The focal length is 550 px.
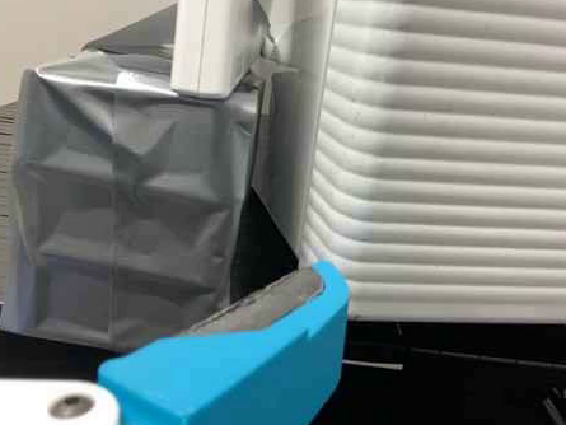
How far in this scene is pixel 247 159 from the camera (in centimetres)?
19.7

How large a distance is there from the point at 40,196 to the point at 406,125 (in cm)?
13.4

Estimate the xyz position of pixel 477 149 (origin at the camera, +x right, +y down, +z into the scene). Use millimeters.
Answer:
(62, -20, 182)

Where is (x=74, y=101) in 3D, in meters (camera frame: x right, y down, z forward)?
(-0.073, -0.039, 0.190)

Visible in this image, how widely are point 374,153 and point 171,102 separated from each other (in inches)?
2.80

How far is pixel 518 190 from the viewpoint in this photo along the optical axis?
0.189m

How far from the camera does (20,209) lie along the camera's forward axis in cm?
20.6

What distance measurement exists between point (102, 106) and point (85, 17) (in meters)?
0.626

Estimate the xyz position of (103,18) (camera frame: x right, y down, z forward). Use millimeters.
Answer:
(-242, -262, 737)

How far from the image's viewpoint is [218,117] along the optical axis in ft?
0.627

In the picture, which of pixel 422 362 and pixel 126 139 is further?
pixel 422 362

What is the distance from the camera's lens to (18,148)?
0.647 feet

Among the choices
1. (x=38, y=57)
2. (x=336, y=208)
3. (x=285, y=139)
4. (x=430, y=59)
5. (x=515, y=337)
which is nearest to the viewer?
(x=430, y=59)

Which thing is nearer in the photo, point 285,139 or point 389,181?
point 389,181

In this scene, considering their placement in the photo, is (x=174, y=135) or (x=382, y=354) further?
(x=382, y=354)

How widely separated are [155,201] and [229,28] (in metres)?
0.068

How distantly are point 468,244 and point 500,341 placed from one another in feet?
0.348

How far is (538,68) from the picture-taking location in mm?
174

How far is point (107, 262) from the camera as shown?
21.4 cm

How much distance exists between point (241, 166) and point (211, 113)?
2.1cm

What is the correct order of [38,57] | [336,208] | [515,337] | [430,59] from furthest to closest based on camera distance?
[38,57]
[515,337]
[336,208]
[430,59]

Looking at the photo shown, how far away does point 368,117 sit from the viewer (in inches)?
6.89

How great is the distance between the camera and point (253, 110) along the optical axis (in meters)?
0.191
